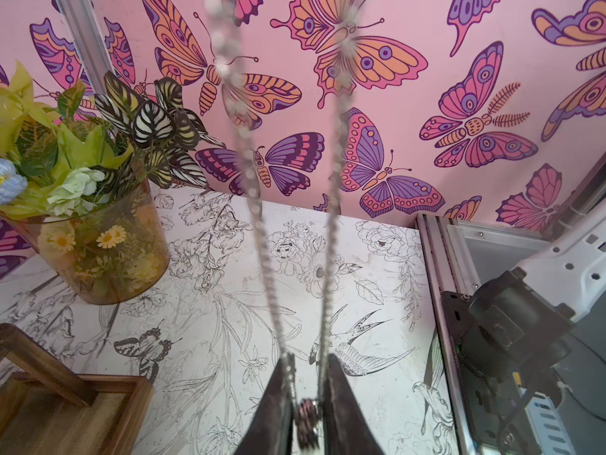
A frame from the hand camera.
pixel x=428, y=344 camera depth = 38 centimeters
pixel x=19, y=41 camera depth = 43 centimeters
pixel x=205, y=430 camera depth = 30 centimeters
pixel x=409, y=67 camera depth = 43 centimeters
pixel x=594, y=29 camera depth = 35 centimeters
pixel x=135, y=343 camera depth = 37 centimeters
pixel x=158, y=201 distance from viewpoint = 60 centimeters
